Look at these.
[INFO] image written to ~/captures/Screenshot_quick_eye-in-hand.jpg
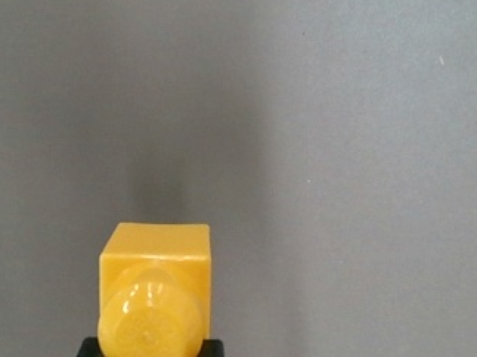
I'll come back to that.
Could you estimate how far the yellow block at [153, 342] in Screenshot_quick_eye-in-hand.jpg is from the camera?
136 millimetres
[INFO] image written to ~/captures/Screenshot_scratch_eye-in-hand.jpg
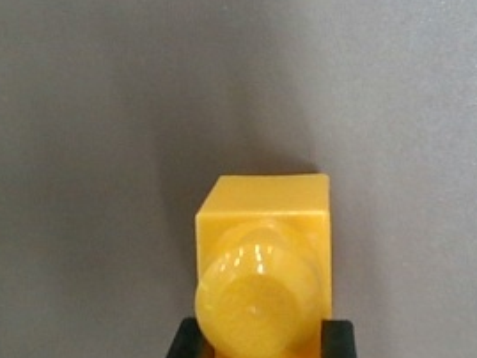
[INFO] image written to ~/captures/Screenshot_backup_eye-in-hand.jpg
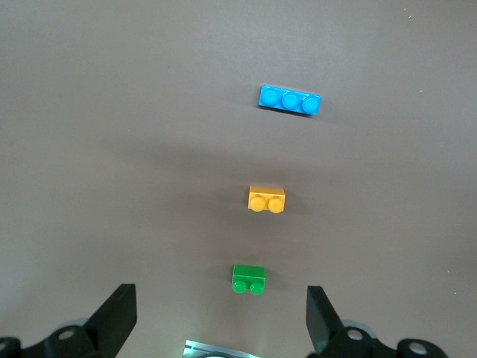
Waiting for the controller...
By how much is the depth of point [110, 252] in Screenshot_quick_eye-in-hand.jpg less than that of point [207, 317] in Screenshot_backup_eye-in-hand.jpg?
477 millimetres
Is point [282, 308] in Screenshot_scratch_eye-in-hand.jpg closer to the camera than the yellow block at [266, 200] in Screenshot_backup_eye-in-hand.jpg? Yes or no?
yes
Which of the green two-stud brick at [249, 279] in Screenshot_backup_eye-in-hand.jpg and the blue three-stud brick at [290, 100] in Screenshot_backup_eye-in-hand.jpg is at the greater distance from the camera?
the green two-stud brick
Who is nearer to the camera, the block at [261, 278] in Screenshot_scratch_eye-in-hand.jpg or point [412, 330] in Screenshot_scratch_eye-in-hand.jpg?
the block at [261, 278] in Screenshot_scratch_eye-in-hand.jpg
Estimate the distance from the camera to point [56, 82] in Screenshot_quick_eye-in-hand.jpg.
367 millimetres
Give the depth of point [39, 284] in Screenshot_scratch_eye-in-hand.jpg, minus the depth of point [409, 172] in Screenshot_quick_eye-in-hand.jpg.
-142 millimetres
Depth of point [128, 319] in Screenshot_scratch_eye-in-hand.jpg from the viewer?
216 millimetres
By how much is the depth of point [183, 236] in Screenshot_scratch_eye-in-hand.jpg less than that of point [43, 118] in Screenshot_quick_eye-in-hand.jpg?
166 millimetres
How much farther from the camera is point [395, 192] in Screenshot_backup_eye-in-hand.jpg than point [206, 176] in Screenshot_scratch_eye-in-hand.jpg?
327 millimetres
